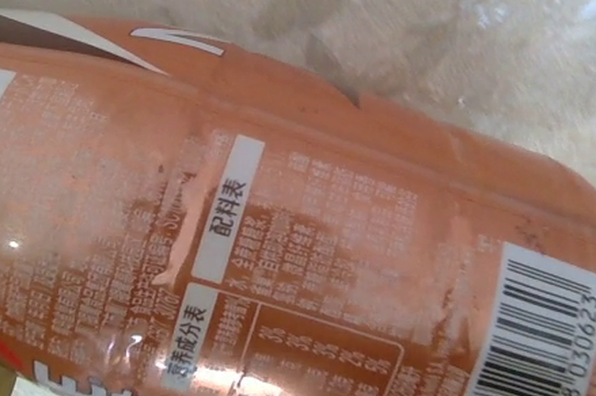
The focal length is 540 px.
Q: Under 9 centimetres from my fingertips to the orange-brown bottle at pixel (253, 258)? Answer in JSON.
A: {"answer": true}
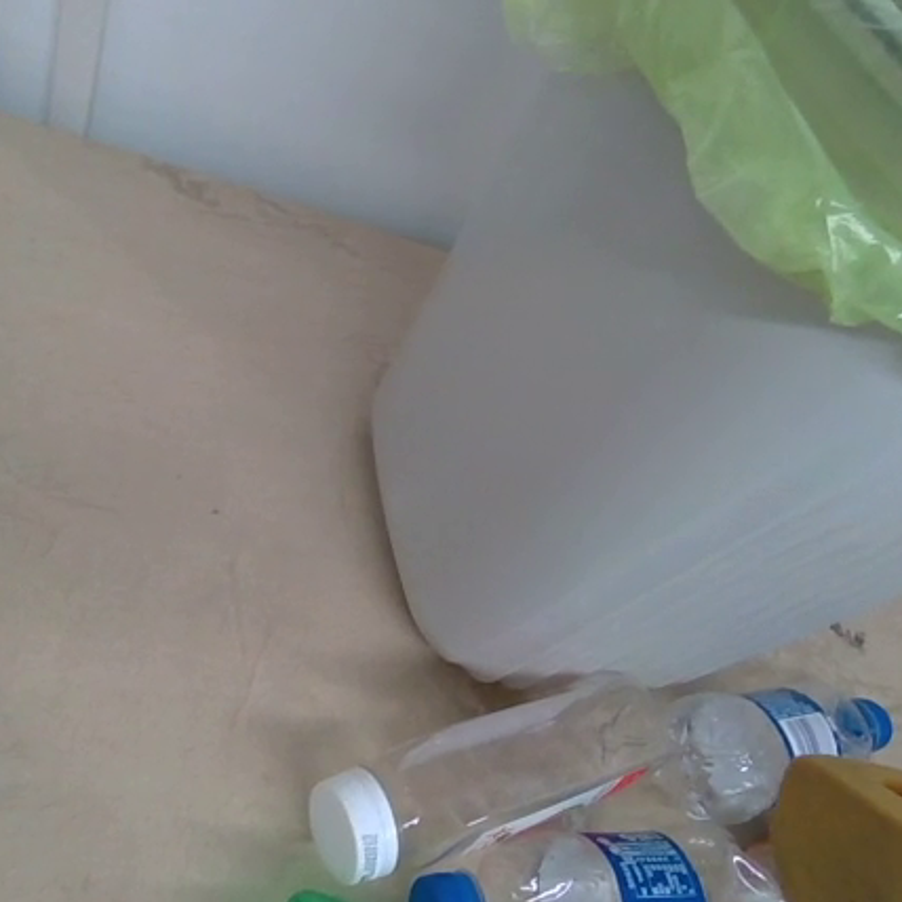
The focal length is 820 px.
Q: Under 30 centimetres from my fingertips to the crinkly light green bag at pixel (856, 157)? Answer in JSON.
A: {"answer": true}
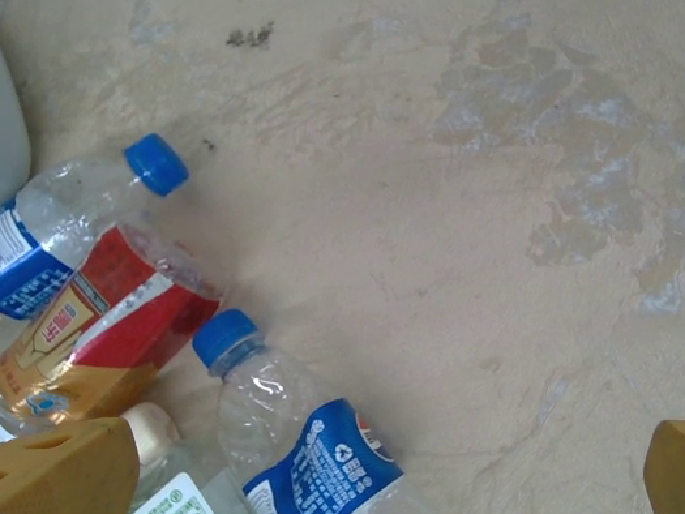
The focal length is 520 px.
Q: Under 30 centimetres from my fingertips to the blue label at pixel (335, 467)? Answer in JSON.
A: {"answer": true}
